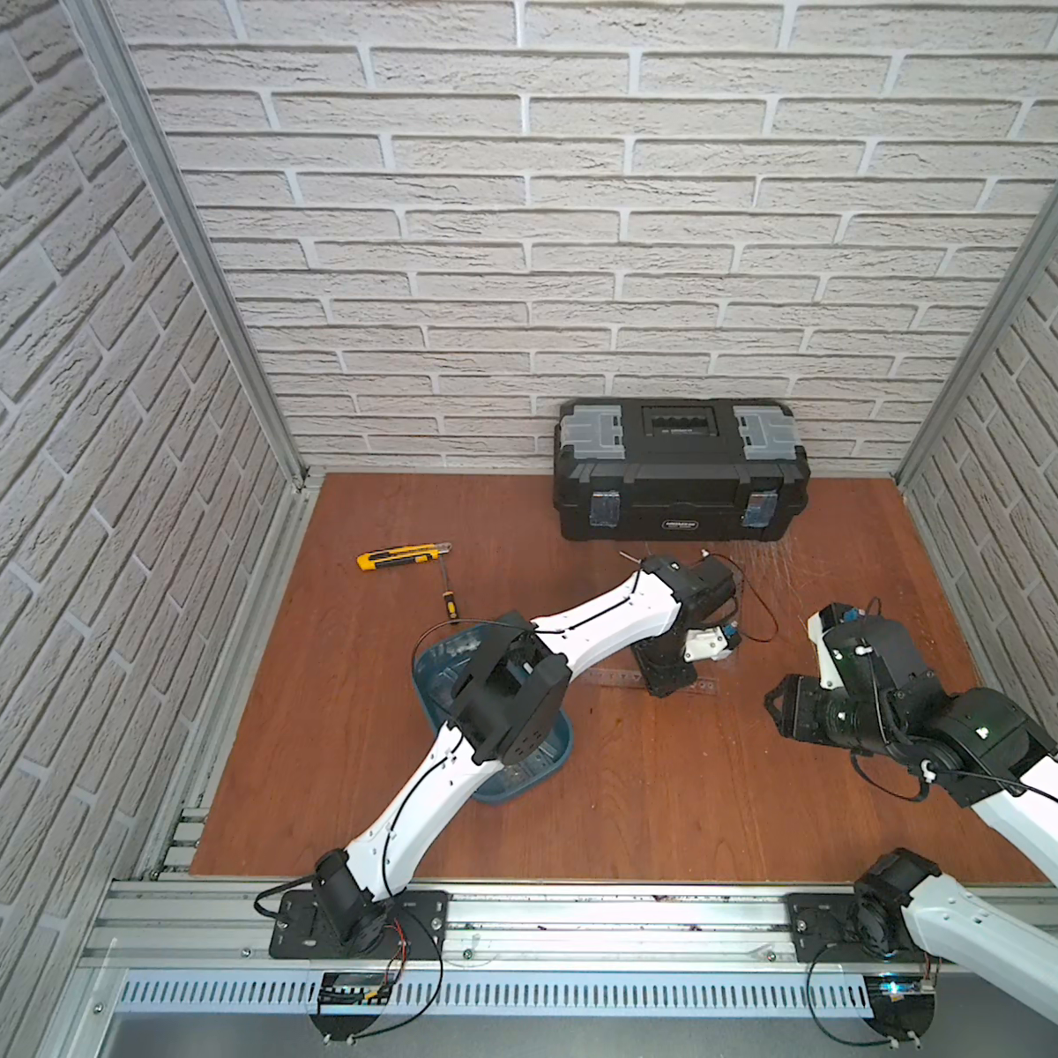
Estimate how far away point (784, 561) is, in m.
1.11
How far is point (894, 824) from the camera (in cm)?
83.7
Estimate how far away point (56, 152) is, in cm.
67.4
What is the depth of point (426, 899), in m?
0.77
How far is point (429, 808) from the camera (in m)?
0.63
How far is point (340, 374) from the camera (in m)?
1.10
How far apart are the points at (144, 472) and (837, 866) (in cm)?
101.8
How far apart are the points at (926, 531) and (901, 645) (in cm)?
78.3
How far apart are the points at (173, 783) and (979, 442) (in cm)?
134.7
